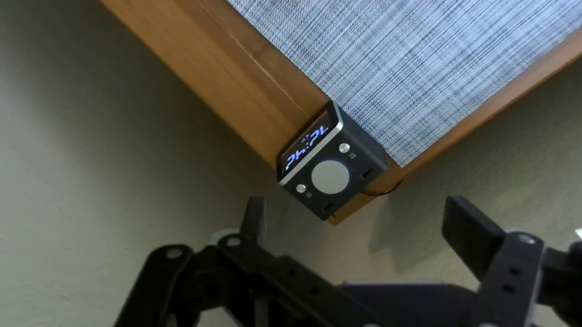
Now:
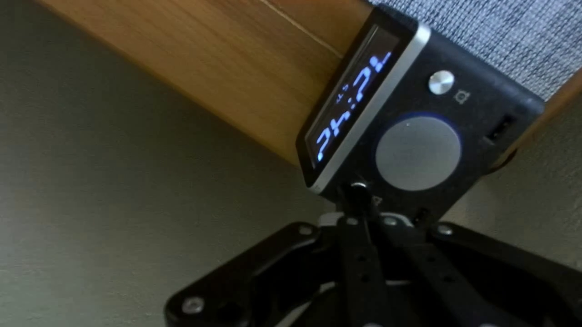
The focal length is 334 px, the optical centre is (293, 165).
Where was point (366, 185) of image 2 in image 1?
[305, 186]
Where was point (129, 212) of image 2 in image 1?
[149, 176]
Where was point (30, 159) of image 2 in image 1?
[88, 124]
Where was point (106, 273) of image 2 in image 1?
[130, 213]
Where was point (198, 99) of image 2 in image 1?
[226, 120]
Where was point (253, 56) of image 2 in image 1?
[263, 106]
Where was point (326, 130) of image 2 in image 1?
[293, 155]
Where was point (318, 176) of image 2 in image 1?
[284, 177]
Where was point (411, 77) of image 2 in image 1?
[332, 143]
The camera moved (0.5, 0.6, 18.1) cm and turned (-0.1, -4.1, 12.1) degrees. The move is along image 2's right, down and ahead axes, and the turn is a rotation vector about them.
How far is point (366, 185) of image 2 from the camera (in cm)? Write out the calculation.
Same point in image 1: (305, 186)
Lens distortion: small
With the camera's turn undone = (305, 186) rotated by (0.1, 4.1, -12.1) degrees = (333, 180)
Parallax in x = 333 − 366 = -33 px
Pixels from centre = 333 − 293 = 40 px
Depth = (focal length × move right − pixels from centre × move ahead) ÷ parallax = (334 × 0.5 − 40 × 18.1) ÷ (-33) = (167 − 724) ÷ (-33) = -557 ÷ (-33) = 16.9 cm
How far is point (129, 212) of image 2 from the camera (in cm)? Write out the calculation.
Same point in image 1: (149, 176)
Lens distortion: small
With the camera's turn undone = (149, 176) rotated by (0.1, 4.1, -12.1) degrees = (182, 202)
Parallax in x = 182 − 129 = 53 px
Pixels from centre = 182 − 293 = -111 px
Depth = (focal length × move right − pixels from centre × move ahead) ÷ parallax = (334 × 0.5 − (-111) × 18.1) ÷ 53 = (167 − (-2009.1)) ÷ 53 = 2176.1 ÷ 53 = 41.1 cm
